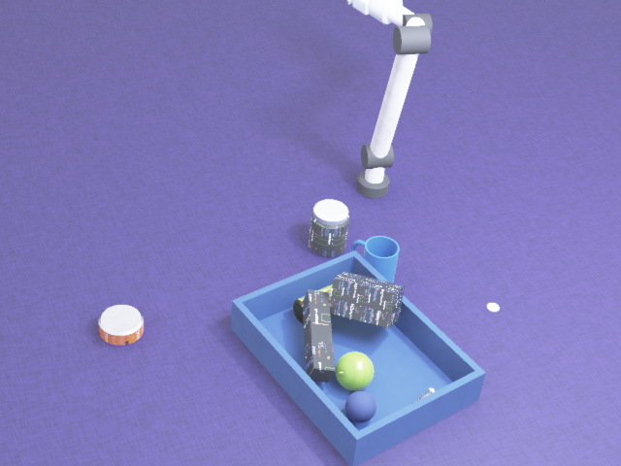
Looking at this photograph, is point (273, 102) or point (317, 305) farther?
point (273, 102)

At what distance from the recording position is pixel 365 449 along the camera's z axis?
184.1cm

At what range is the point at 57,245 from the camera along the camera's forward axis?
7.350 ft

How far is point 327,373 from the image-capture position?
1949 millimetres

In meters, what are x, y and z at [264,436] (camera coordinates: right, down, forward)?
(-0.082, 0.362, 1.888)

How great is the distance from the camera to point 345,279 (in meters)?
2.041

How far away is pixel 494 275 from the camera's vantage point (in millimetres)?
2280

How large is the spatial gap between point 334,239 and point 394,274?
15.0 centimetres

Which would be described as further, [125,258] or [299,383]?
[125,258]

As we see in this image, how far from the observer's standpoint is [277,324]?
2105 millimetres

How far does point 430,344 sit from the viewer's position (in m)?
2.046

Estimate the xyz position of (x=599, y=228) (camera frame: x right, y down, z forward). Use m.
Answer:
(0.665, -0.010, 2.437)

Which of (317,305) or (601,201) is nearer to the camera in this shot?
(317,305)

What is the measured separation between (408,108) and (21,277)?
112.4cm

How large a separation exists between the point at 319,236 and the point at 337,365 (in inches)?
14.40

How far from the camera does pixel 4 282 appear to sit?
2.140 meters

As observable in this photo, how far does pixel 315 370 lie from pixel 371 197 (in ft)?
2.041
